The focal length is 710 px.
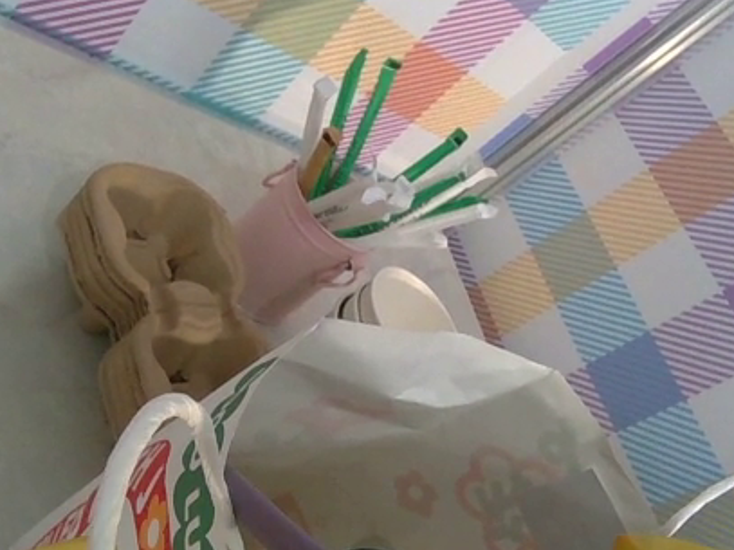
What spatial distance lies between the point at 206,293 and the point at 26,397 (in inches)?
4.78

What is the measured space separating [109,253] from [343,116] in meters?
0.23

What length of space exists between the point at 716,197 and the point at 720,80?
0.14 m

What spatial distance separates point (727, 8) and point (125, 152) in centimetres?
67.8

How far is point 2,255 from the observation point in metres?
0.45

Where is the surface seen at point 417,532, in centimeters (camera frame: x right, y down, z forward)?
(1.9, 9.6, 25.9)

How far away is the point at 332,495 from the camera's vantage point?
27.4 cm

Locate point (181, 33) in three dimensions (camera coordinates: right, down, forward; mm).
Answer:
(-174, -226, 670)

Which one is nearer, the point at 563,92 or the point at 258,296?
the point at 258,296

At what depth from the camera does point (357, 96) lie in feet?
2.65

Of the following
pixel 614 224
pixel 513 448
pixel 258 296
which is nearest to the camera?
pixel 513 448

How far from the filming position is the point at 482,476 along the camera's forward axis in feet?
0.83

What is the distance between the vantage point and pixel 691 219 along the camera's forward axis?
2.651ft

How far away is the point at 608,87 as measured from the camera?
88.2 cm

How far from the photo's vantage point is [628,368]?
818 mm

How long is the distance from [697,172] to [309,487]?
699 millimetres

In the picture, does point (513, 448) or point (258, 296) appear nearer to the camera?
point (513, 448)

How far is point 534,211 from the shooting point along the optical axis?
94.8 centimetres

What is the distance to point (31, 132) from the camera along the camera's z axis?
1.726ft

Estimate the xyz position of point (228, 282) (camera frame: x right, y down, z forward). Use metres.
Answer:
(-0.092, 0.005, 0.470)

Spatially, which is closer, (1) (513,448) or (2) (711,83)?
(1) (513,448)

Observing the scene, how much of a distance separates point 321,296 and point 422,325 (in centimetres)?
19.9

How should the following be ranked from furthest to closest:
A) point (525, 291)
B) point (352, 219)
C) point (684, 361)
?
point (525, 291)
point (684, 361)
point (352, 219)
